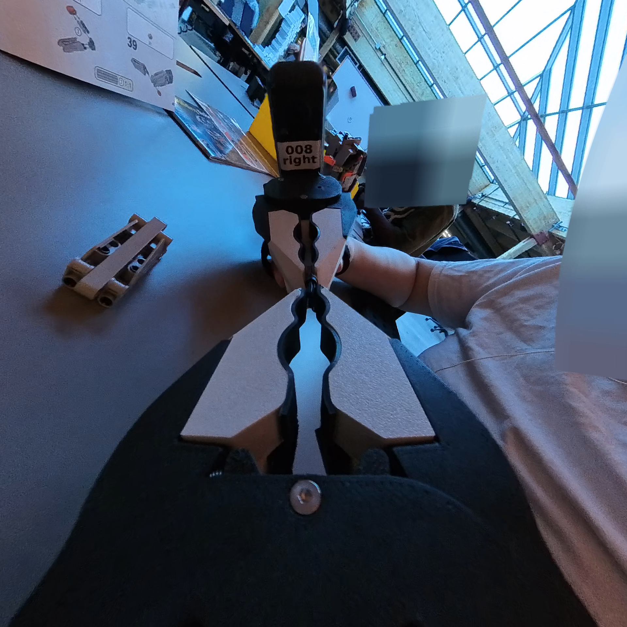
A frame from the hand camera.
point (76, 430) depth: 100 mm
the instruction sheet located at (84, 44) camera depth: 218 mm
point (484, 378) range from camera: 294 mm
range offset point (276, 257) behind the grey tabletop located at (102, 356): 73 mm
depth of the grey beam assembly located at (115, 258): 135 mm
